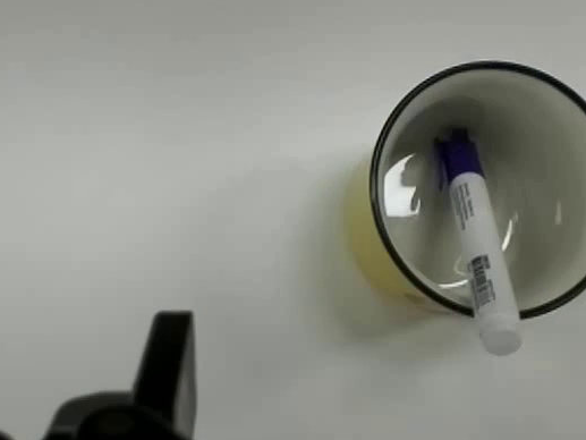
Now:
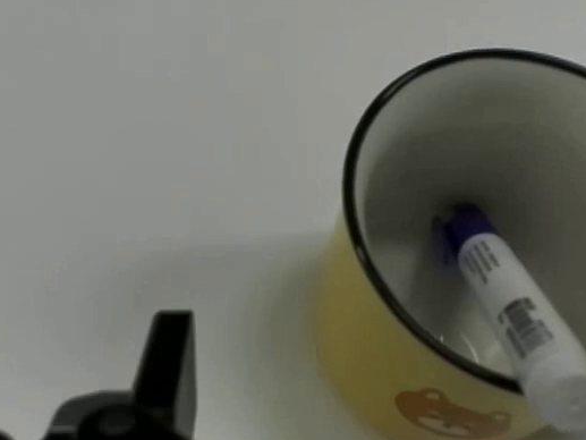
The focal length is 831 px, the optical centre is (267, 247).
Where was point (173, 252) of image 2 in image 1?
[244, 171]
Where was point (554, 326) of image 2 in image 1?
[499, 285]
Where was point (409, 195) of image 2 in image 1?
[417, 135]
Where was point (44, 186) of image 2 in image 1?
[144, 124]
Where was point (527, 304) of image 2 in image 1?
[485, 262]
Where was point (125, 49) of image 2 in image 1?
out of view
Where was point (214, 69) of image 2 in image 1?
[263, 8]
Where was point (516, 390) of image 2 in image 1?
[474, 317]
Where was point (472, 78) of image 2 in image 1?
[462, 82]
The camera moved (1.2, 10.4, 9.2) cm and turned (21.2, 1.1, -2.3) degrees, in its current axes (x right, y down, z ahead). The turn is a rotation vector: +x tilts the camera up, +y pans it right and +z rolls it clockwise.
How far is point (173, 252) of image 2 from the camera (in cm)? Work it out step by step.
In image 1: (244, 171)
Lens distortion: small
Without the rotation = (244, 171) rotated by (-21.2, -1.1, 2.3) degrees = (224, 484)
Parallax in y = 484 − 252 = 232 px
Pixels from centre = 484 − 247 = 237 px
Depth = (focal length × move down − pixels from centre × move ahead) / parallax = (831 × 10.4 − 237 × 9.2) / 232 = (8642.4 − 2180.4) / 232 = 6462 / 232 = 27.9 cm
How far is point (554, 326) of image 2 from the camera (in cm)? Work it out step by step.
In image 1: (499, 285)
Lens distortion: small
Without the rotation = (499, 285) rotated by (-21.2, -1.1, 2.3) degrees = (494, 623)
Parallax in y = 623 − 326 = 297 px
Pixels from centre = 623 − 247 = 376 px
Depth = (focal length × move down − pixels from centre × move ahead) / parallax = (831 × 10.4 − 376 × 9.2) / 297 = (8642.4 − 3459.2) / 297 = 5183.2 / 297 = 17.5 cm
